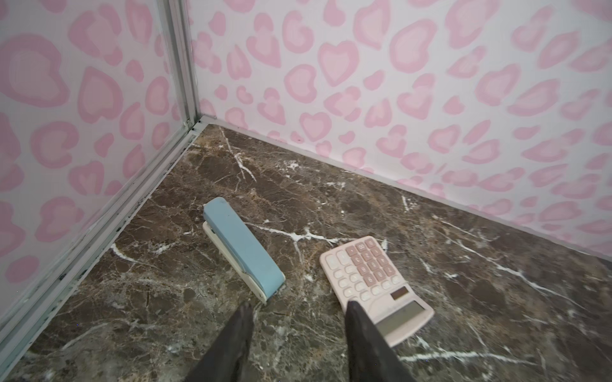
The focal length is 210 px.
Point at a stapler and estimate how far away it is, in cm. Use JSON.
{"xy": [243, 246], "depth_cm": 28.9}
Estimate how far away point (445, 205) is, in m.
0.511
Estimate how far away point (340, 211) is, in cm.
43.3
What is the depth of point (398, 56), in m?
0.366
